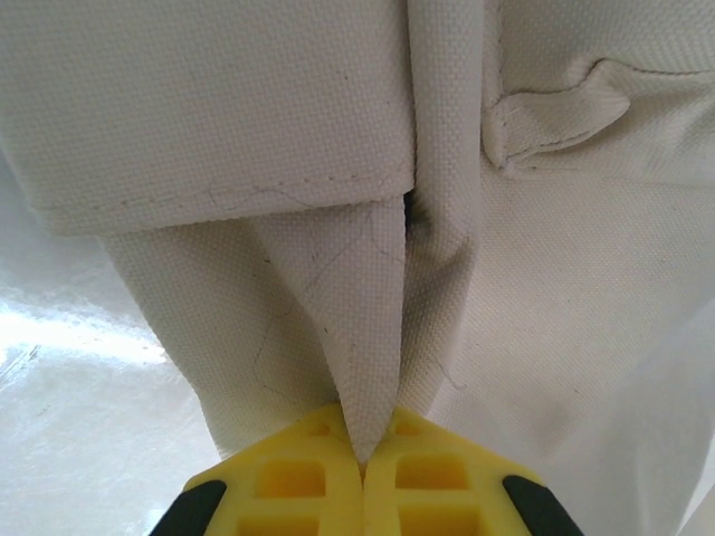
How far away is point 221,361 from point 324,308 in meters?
0.028

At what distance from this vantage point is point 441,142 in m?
0.071

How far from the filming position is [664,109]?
9.3cm

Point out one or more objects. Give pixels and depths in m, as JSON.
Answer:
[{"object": "cropped backpack", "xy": [225, 123], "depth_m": 0.066}]

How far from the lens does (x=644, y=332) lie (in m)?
0.133

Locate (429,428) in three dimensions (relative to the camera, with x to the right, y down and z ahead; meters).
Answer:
(0.013, 0.029, 0.078)

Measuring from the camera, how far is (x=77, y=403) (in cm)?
11.5

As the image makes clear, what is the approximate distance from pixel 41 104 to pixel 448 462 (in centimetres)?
8.2

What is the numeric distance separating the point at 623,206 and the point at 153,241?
0.109m

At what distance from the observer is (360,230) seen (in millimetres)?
71

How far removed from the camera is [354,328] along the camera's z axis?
0.242 ft

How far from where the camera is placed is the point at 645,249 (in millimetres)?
117

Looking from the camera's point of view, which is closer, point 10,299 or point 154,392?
point 10,299

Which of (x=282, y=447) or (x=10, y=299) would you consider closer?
(x=282, y=447)

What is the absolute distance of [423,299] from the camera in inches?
3.46

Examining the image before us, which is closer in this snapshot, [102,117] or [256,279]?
[102,117]

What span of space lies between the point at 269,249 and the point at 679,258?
0.367ft

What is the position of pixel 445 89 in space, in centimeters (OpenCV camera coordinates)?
(1.3, -2.7, 6.7)
